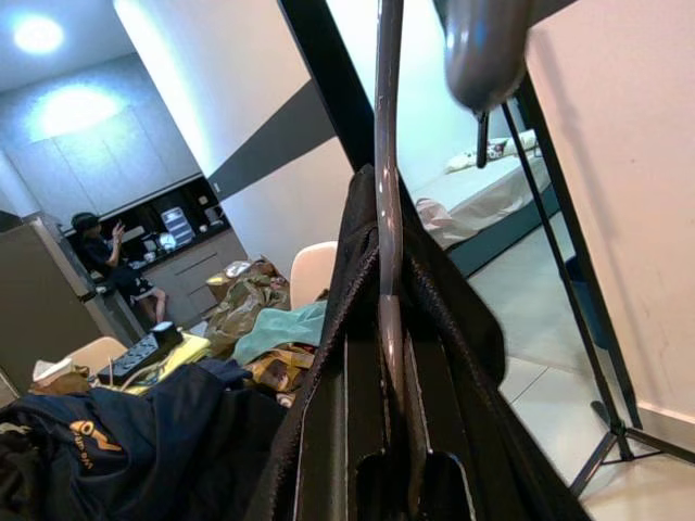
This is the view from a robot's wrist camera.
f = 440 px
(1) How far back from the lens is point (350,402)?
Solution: Looks like 7 centimeters.
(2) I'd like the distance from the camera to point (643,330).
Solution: Somewhere near 96 centimeters.
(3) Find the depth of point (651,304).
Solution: It's roughly 91 centimeters from the lens.
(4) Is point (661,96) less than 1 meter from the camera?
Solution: Yes
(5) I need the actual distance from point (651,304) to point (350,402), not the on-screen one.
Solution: I'd say 106 centimeters.
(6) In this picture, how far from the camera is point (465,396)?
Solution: The camera is 7 centimeters from point (465,396).
